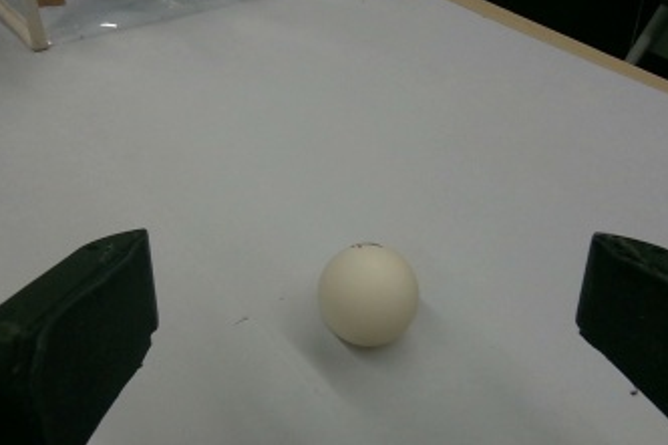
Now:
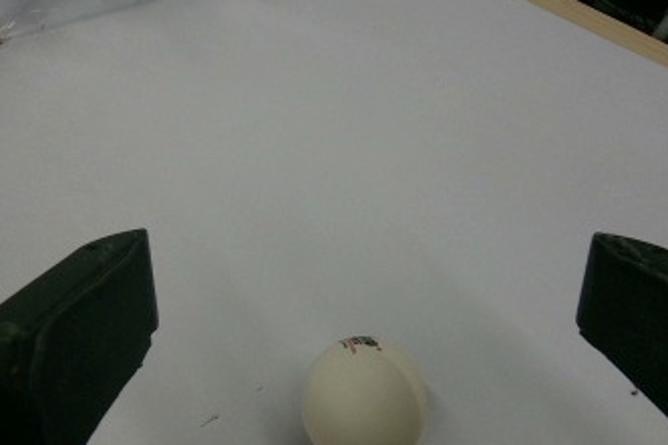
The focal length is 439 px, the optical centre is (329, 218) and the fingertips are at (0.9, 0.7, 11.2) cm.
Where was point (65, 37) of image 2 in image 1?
[101, 45]
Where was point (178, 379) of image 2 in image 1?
[212, 292]
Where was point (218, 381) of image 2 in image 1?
[246, 293]
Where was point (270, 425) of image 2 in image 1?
[291, 322]
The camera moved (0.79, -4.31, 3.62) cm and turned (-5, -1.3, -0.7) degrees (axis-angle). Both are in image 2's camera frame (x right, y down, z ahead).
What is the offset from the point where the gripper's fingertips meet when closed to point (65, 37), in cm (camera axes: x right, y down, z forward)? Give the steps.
In image 1: (101, 45)
Lens distortion: small
With the camera's turn undone = (101, 45) rotated by (5, 1.3, 0.7) degrees = (107, -1)
Shift in x = 107 - 65 = 42 px
Pixels from centre = 107 - 329 = -222 px
Depth = (focal length * move right - pixels from centre * move ahead) / shift = (439 * 0.79 - (-222) * 3.62) / 42 = (346.81 - (-803.64)) / 42 = 1150.45 / 42 = 27.4 cm
Right of the camera ≈ -16.7 cm
Down from the camera ≈ -11.5 cm
From the fingertips = (right, down, depth) - fingertips = (-16.7, -11.5, 27.4) - (0.9, 0.7, 11.2) = (-17.6, -12.2, 16.2) cm
Between the fingers? no
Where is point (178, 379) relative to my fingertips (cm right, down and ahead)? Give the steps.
In image 1: (212, 292)
Lens distortion: small
With the camera's turn undone = (212, 292) rotated by (5, 1.3, 0.7) degrees = (223, 251)
Shift in y = 251 - 379 = -128 px
Pixels from centre = 251 - 218 = 33 px
Depth = (focal length * move down - pixels from centre * move ahead) / shift = (439 * (-4.31) - 33 * 3.62) / (-128) = (-1892.09 - 119.46) / (-128) = -2011.55 / (-128) = 15.7 cm
Right of the camera = (x - centre x) * depth / focal length = (178 - 329) * 15.7 / 439 = -5.4 cm
Down from the camera = (y - centre y) * depth / focal length = (379 - 218) * 15.7 / 439 = 5.8 cm
From the fingertips = (right, down, depth) - fingertips = (-5.4, 5.8, 15.7) - (0.9, 0.7, 11.2) = (-6.3, 5.1, 4.5) cm
Between the fingers? no
